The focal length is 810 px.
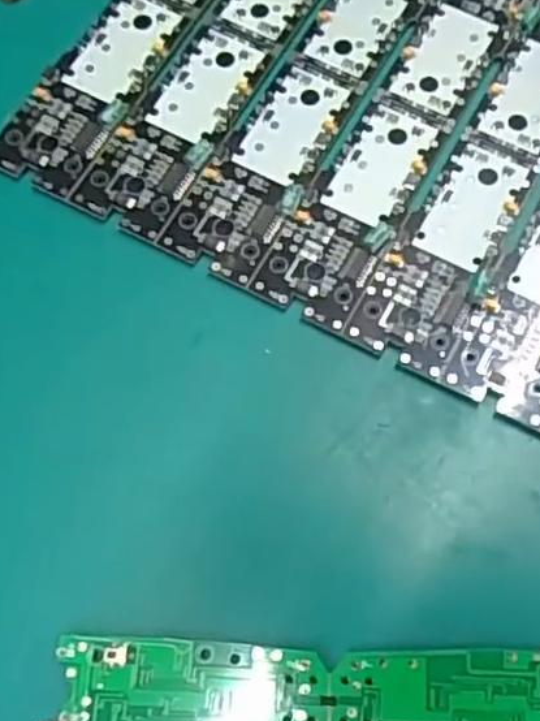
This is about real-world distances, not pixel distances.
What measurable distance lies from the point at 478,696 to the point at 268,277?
0.120 metres

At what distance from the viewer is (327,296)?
8.72 inches

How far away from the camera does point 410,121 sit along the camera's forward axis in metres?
0.240

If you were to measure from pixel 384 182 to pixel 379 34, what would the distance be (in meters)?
0.053

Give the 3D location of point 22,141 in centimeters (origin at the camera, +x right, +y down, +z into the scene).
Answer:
(-7.0, -6.2, 24.7)

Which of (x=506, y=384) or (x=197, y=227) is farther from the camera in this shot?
(x=197, y=227)

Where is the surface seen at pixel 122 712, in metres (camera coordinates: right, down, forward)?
(-0.033, 0.081, 0.183)

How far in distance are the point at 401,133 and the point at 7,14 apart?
5.03 inches

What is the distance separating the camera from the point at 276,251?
0.747 feet

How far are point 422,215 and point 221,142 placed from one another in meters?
0.062

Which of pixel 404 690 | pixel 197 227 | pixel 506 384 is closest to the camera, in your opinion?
pixel 404 690

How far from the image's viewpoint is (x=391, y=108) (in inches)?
9.54

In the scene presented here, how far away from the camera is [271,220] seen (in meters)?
0.231

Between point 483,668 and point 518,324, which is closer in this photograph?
point 483,668

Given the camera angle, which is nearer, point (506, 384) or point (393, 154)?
point (506, 384)

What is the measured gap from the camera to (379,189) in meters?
0.233

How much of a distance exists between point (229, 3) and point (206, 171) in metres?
0.061

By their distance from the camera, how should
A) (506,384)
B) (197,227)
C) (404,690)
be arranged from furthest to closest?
1. (197,227)
2. (506,384)
3. (404,690)

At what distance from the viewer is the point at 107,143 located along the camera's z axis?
0.244m

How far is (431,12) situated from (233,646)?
196 mm

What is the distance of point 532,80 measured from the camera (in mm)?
243

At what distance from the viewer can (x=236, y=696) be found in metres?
0.184

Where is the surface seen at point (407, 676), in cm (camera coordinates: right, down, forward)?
(3.2, 7.4, 18.2)
